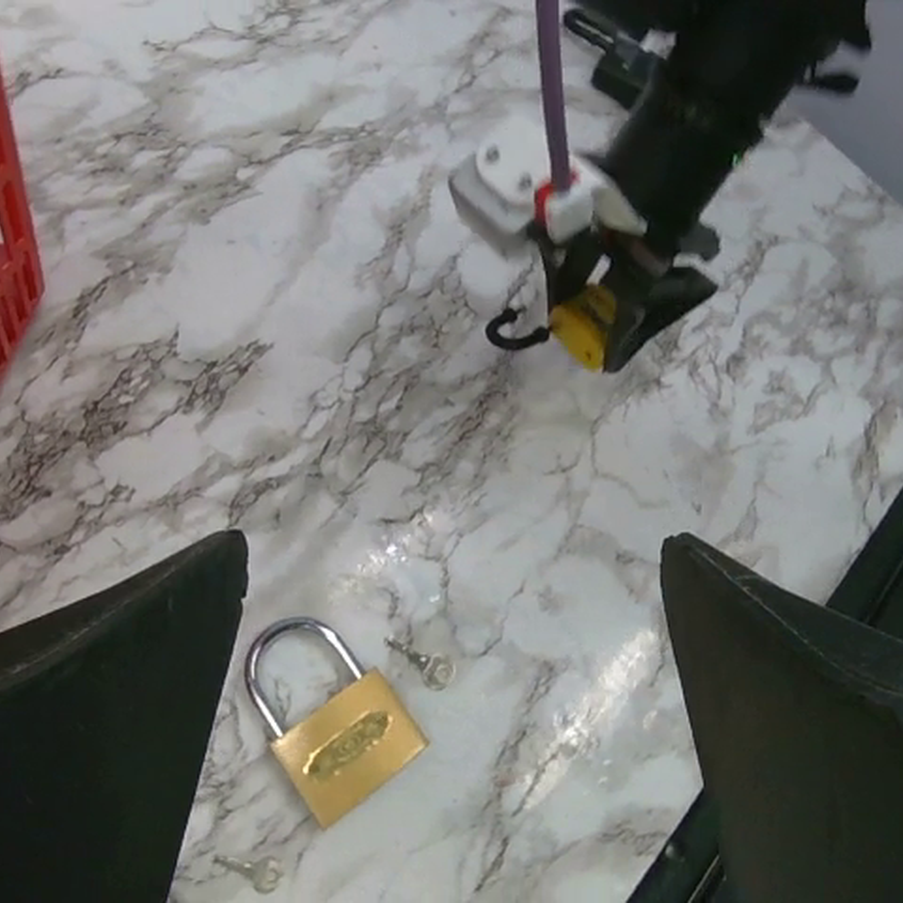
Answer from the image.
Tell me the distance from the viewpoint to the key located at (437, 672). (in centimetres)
Its depth is about 41.5 cm.
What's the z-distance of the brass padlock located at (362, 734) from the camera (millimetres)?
I'd say 377 mm.
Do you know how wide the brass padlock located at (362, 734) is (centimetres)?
6.3 cm, roughly.
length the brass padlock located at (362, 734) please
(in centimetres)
I'd guess 10.0 cm.
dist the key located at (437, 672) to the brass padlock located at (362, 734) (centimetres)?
roughly 5.7 cm
